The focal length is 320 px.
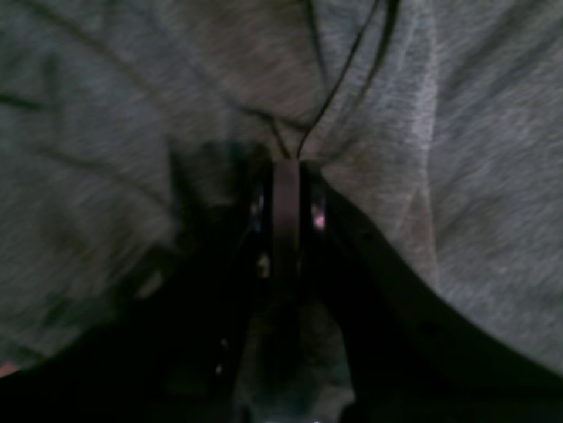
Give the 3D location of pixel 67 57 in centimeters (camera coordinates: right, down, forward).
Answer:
(-7.9, -5.7, 12.2)

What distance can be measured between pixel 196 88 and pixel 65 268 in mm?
97

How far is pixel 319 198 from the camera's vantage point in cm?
9.1

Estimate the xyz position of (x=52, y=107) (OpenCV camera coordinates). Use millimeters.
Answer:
(-88, -40, 127)

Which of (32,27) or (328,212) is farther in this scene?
(32,27)

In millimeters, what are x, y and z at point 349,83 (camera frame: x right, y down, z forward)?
(25, -47, 117)

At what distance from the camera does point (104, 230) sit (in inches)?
5.43

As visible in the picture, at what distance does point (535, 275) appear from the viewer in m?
0.129

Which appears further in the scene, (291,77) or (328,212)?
(291,77)

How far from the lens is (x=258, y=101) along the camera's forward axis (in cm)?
12.1

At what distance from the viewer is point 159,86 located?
122 mm

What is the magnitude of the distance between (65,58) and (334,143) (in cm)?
10.5

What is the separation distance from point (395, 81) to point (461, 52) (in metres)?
0.024

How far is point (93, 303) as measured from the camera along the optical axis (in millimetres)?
147

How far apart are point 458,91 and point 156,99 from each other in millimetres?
112

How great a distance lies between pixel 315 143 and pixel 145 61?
69mm

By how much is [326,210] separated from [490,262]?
8.7 centimetres

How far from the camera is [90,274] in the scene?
5.64 inches

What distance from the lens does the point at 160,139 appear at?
127 mm

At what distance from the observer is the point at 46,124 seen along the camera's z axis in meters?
0.128
